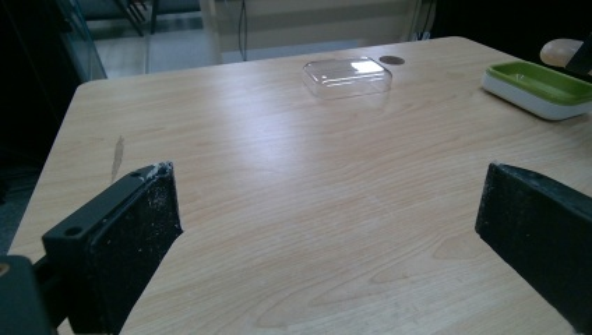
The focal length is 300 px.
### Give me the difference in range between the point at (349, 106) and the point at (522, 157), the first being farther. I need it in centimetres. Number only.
9

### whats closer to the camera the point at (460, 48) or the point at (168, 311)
point at (168, 311)

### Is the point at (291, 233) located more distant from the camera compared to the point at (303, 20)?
No

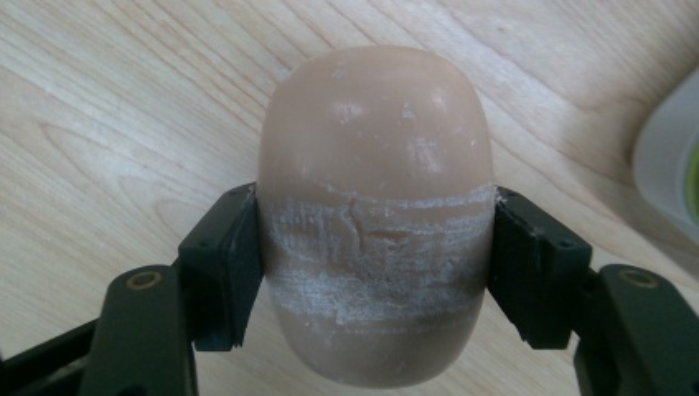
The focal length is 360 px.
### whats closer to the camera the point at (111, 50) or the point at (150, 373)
point at (150, 373)

